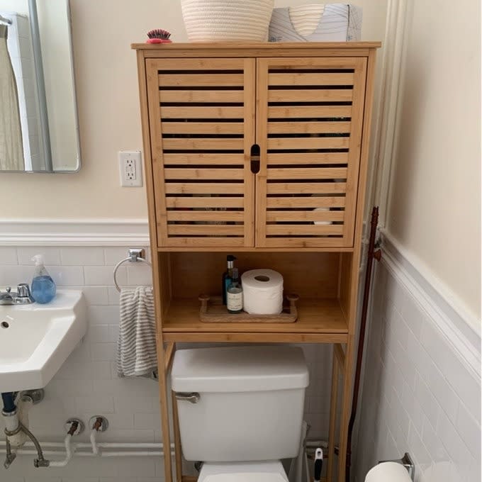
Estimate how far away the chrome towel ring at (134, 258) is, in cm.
152.6
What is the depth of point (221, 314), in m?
1.354
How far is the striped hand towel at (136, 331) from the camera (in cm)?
152.6
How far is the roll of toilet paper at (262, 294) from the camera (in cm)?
136.2
